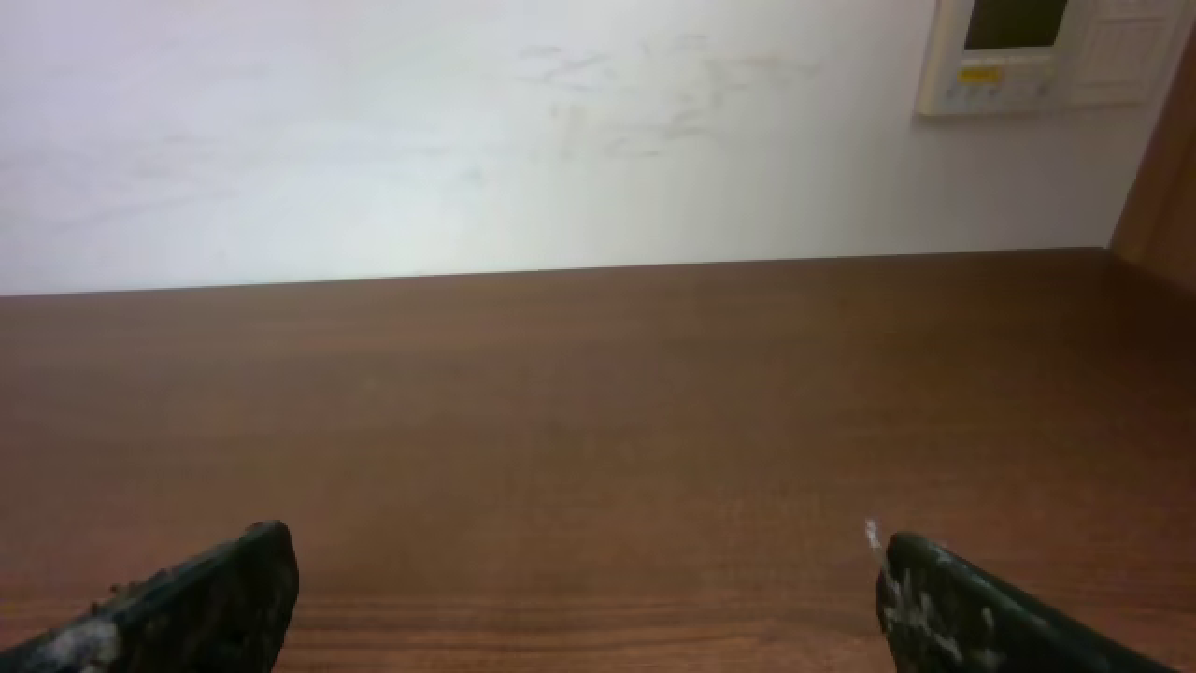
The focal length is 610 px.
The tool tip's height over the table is 0.171 m.
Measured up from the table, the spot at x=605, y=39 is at 0.215 m.
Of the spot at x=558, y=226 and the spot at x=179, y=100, the spot at x=179, y=100 is higher.
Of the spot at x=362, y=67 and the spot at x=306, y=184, the spot at x=306, y=184 is lower.
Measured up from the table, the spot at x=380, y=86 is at 0.184 m.
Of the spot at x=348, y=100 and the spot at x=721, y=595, the spot at x=348, y=100 is higher.
